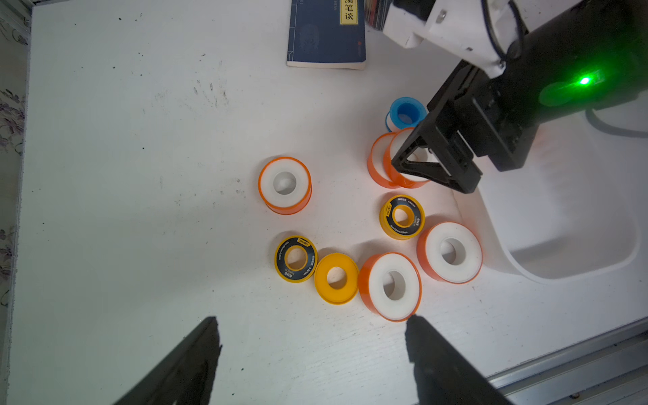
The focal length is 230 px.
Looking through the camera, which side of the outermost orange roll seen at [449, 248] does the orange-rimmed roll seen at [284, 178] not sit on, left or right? right
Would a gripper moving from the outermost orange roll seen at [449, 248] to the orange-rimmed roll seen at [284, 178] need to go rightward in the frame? no
